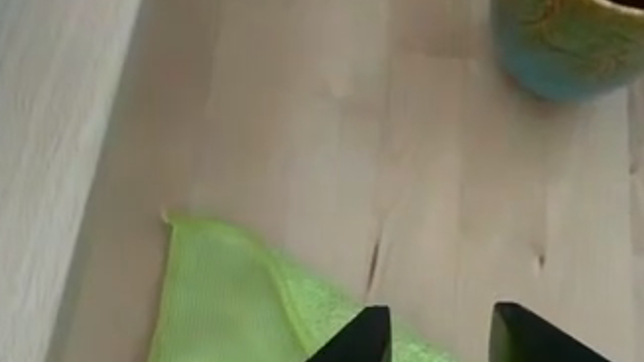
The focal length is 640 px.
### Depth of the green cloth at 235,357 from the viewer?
30.6 cm

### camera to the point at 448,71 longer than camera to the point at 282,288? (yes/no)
yes

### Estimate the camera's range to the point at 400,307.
31.7 cm

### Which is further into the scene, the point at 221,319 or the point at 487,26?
the point at 487,26

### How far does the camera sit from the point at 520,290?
31.9 cm

